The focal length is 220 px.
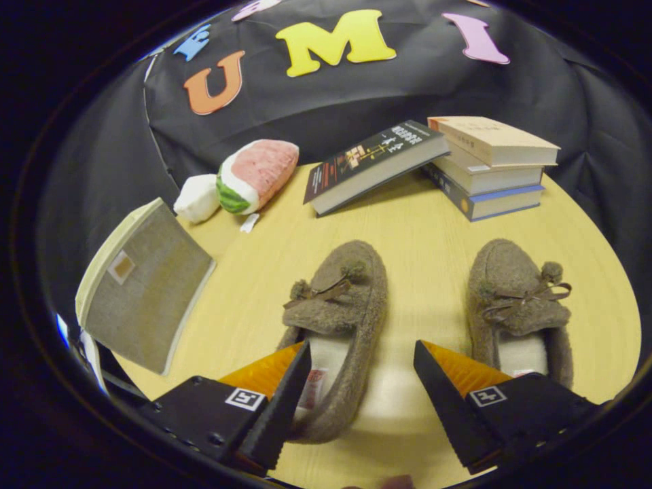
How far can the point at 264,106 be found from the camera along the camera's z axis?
594mm

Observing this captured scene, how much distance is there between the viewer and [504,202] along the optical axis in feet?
0.832

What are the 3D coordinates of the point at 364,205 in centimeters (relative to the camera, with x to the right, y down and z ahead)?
(6.9, -8.3, 39.6)

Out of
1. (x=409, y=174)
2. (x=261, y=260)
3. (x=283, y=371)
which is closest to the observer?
(x=283, y=371)

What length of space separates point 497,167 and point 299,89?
0.647 meters

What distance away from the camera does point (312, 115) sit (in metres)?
0.591

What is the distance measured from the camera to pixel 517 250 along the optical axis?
0.148 meters

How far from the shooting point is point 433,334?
0.172 m

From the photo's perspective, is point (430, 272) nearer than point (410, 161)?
Yes

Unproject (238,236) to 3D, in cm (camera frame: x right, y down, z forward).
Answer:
(-19.2, -2.1, 44.7)

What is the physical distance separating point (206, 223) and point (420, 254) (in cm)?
57.8

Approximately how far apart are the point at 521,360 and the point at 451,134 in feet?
1.415

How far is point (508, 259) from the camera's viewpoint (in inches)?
5.71

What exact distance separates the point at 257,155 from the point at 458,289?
507 millimetres

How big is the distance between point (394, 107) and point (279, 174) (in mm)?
413

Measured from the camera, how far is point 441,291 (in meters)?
0.209

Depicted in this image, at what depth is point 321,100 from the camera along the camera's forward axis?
0.547m

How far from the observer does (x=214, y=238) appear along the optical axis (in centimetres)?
48.0

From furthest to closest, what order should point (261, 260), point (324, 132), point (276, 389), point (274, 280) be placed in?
point (324, 132)
point (261, 260)
point (274, 280)
point (276, 389)

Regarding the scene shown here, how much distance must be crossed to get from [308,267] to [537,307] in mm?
272

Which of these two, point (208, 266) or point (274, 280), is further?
point (208, 266)

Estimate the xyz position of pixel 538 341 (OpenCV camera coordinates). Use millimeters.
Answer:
(194, 109, 108)

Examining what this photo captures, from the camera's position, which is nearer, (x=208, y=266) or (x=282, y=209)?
(x=208, y=266)
